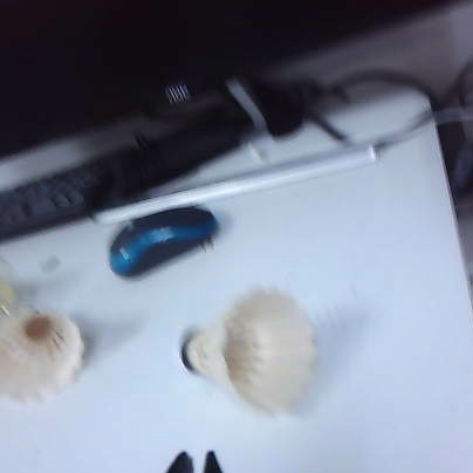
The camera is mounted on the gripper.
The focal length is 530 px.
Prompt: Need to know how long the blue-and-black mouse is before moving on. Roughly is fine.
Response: 91 mm

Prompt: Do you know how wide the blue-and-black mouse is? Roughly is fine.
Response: 39 mm

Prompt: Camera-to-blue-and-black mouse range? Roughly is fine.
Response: 428 mm

